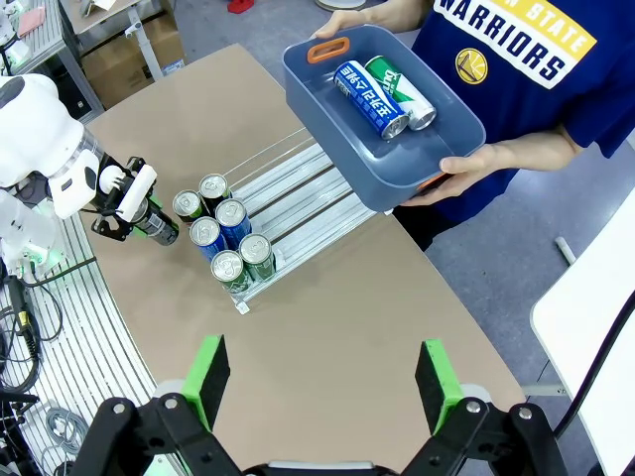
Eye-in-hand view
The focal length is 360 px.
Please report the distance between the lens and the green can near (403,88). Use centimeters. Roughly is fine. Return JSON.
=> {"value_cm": 51}
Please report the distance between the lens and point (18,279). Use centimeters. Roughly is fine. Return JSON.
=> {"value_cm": 75}
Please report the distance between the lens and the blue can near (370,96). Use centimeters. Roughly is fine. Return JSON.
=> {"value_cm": 50}
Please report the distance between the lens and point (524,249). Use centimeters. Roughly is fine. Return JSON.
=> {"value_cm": 171}
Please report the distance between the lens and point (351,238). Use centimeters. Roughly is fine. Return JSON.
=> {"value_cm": 73}
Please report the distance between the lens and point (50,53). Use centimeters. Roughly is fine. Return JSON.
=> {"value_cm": 118}
